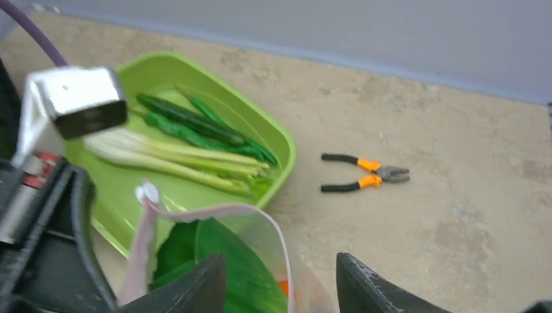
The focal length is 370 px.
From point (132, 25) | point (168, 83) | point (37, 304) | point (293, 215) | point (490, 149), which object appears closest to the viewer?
point (37, 304)

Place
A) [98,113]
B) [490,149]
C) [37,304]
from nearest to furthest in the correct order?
[37,304] → [98,113] → [490,149]

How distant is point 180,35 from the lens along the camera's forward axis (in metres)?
0.796

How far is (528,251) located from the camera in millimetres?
515

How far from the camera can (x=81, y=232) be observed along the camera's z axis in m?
0.203

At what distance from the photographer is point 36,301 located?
0.192 m

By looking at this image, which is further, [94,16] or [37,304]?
[94,16]

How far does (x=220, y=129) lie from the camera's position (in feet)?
2.019

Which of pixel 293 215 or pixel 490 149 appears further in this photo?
pixel 490 149

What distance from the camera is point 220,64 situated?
74.2 cm

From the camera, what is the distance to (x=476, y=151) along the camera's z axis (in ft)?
1.999

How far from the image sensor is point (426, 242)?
0.528 m

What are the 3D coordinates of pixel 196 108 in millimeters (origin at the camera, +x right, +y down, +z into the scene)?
(-143, -85, 667)

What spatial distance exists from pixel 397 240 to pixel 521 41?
39.3 cm

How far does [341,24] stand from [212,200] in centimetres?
39.2

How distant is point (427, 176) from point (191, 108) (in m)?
0.423

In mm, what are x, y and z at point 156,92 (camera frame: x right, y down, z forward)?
(-219, -118, 683)

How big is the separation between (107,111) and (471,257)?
1.672 ft

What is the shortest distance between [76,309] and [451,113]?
64.4 centimetres

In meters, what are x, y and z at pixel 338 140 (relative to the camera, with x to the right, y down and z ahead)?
(0.108, -0.027, 0.633)

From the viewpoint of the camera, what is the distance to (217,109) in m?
0.647

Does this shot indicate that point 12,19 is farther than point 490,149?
Yes

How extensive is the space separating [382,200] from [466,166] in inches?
6.25
